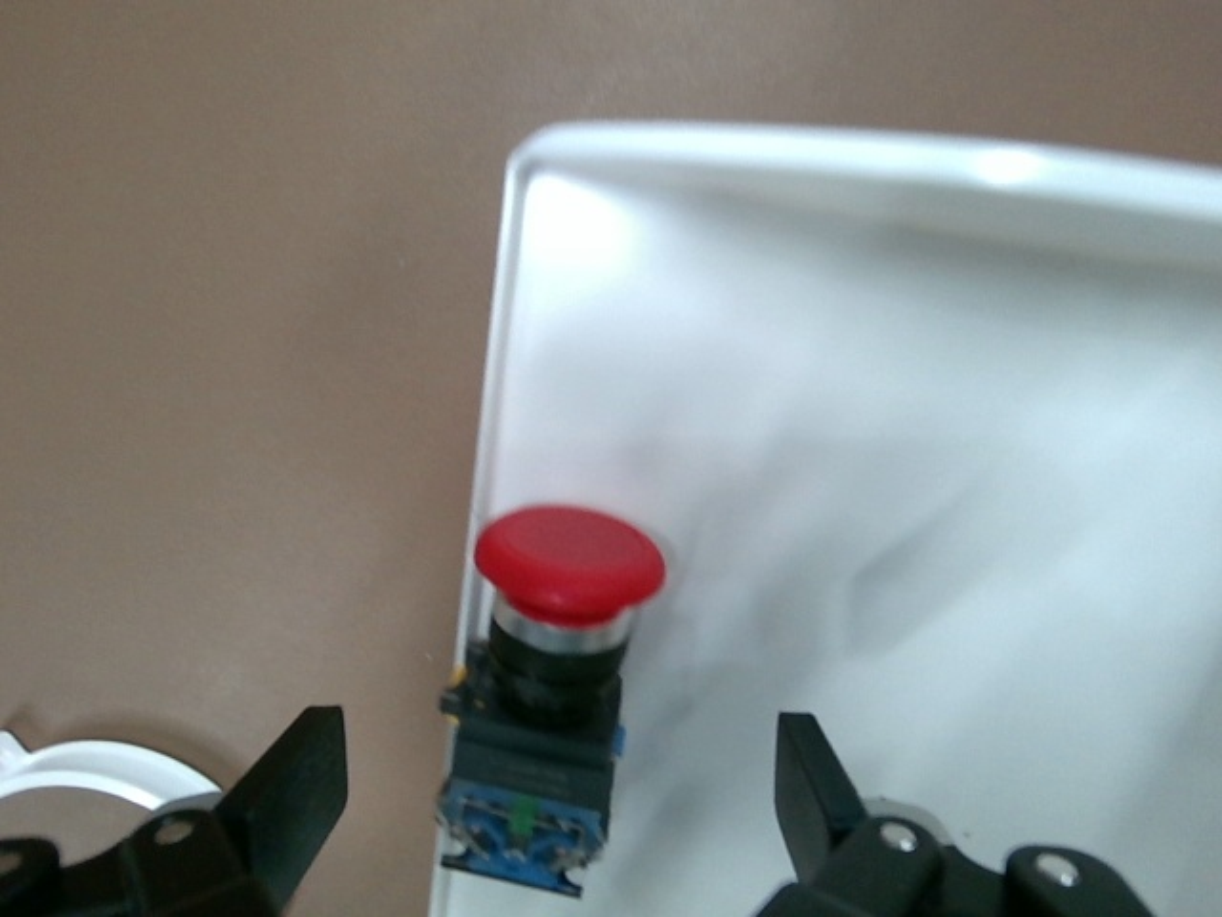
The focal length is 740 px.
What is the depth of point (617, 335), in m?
0.250
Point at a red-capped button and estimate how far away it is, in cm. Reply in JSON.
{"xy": [569, 564], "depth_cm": 20.1}
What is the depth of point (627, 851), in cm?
29.4
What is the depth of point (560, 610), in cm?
19.5
